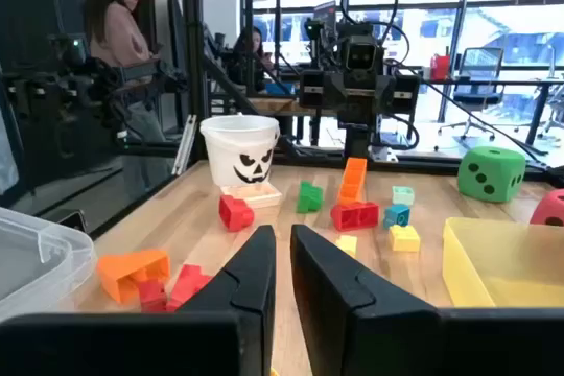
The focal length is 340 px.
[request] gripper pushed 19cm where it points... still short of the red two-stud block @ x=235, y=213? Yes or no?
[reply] Yes.
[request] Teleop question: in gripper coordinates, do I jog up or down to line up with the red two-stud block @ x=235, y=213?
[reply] Down.
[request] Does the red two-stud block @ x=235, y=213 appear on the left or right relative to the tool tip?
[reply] Left.
